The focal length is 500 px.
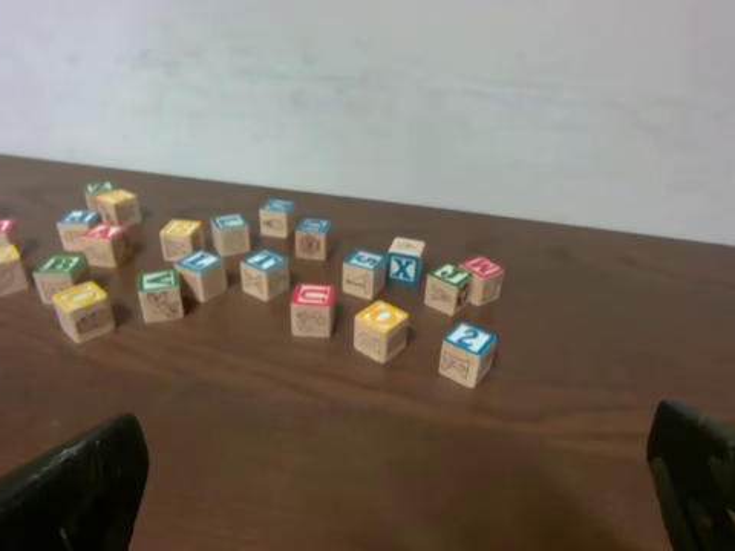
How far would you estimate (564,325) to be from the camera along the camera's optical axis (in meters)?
0.417

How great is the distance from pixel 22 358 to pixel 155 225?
0.216 meters

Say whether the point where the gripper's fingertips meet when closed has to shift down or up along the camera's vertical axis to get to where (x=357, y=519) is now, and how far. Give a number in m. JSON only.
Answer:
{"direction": "down", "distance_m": 0.094}

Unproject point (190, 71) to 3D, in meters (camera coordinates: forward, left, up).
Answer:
(0.601, 0.212, 0.245)

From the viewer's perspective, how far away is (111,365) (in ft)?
1.166

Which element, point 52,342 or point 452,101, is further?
point 452,101

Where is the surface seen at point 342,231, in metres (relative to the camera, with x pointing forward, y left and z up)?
(0.552, 0.027, 0.048)

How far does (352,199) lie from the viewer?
631 mm

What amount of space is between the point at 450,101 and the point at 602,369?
1.101ft

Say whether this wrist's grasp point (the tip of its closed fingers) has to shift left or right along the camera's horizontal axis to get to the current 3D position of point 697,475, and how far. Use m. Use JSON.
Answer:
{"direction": "right", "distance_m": 0.050}

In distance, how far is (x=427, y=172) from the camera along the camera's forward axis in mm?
601

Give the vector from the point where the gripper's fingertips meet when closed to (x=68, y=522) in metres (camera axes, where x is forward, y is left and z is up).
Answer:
(-0.023, 0.046, -0.001)

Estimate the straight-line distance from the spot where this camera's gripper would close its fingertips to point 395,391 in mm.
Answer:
253

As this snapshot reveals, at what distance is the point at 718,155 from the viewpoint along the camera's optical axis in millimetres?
522

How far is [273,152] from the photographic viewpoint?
0.630 m

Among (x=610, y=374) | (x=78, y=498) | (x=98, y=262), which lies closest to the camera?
(x=78, y=498)

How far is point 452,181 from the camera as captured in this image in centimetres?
60.1

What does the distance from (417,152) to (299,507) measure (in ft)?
1.422

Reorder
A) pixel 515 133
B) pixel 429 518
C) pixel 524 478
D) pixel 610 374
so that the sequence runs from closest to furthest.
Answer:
pixel 429 518 → pixel 524 478 → pixel 610 374 → pixel 515 133

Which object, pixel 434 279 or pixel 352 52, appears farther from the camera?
pixel 352 52

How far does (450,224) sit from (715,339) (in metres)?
0.286

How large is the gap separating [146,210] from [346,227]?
231 mm

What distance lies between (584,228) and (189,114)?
50.8 cm

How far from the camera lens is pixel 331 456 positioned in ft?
0.970

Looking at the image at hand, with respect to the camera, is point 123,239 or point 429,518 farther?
point 123,239

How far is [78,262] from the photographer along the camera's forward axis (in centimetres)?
41.7

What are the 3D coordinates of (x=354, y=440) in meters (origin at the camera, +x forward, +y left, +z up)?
(0.307, 0.008, -0.101)
